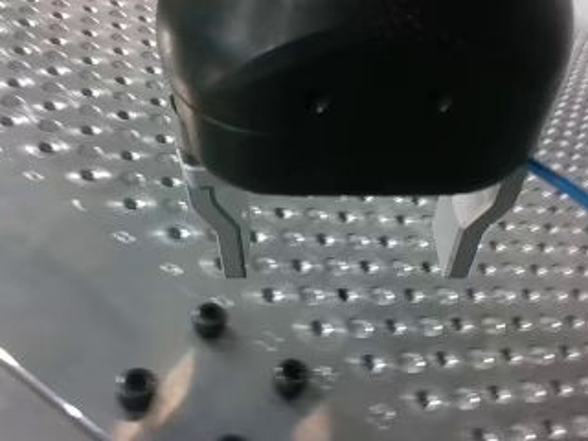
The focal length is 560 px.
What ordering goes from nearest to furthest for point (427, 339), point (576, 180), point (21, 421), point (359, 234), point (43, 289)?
point (21, 421) < point (43, 289) < point (427, 339) < point (359, 234) < point (576, 180)

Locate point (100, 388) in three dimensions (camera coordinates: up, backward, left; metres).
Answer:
(-0.043, -0.143, 0.050)

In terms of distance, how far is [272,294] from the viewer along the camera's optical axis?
18.6 centimetres

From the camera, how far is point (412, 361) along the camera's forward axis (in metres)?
0.182

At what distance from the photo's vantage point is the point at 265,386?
15.8 cm

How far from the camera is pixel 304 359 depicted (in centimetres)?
16.9

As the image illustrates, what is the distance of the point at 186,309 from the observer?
0.559 feet

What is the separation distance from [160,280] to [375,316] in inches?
2.90

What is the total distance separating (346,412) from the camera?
160 mm

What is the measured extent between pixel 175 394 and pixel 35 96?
0.145 metres

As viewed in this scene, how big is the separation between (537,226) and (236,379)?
0.182m

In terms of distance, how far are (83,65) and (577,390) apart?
0.800 feet

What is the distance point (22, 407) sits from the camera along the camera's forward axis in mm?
134

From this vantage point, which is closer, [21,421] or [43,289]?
[21,421]

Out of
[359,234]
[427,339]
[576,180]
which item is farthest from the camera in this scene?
[576,180]

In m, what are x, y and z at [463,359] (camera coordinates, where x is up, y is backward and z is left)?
(-0.048, -0.190, -0.058)

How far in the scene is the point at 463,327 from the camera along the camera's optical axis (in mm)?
203

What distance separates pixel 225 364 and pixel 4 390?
0.182 ft

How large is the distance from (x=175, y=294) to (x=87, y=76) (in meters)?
0.132

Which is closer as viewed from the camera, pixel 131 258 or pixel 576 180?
pixel 131 258

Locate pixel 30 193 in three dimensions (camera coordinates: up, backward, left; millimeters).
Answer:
(9, -188, 87)

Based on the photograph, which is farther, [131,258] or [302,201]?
[302,201]

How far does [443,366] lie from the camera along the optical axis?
0.184 m
